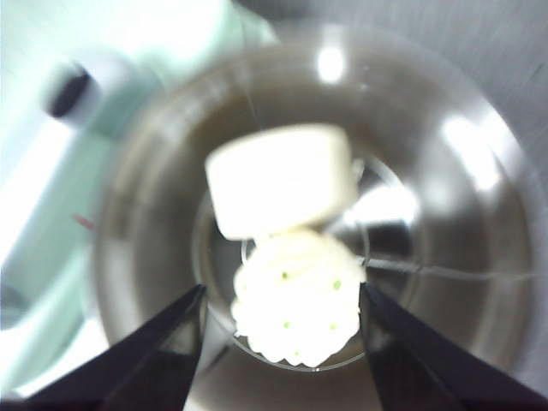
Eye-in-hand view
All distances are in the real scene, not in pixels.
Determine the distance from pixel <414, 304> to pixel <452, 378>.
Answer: About 11.9 centimetres
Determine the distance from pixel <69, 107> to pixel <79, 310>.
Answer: About 11.9 centimetres
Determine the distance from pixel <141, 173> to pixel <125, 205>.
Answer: About 1.4 centimetres
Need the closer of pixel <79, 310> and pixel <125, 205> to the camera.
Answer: Pixel <125, 205>
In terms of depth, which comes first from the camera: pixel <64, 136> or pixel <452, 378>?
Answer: Pixel <452, 378>
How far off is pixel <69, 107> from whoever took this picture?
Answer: About 15.6 centimetres
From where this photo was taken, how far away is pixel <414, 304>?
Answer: About 18.5 centimetres
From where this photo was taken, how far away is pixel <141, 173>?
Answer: About 14.7 centimetres
